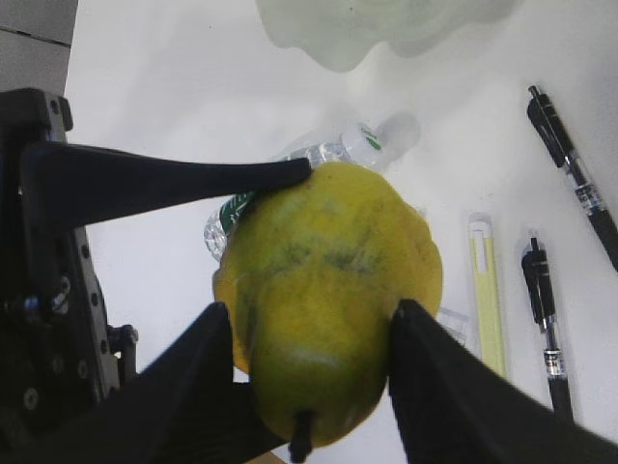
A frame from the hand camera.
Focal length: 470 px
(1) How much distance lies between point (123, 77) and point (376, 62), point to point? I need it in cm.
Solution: 36.3 centimetres
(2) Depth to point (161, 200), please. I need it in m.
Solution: 0.125 metres
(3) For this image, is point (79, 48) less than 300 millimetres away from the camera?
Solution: no
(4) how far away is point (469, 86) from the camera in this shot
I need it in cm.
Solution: 35.7 centimetres
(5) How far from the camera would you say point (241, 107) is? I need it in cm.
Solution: 49.0 centimetres
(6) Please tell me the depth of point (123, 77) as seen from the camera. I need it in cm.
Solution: 60.8 centimetres
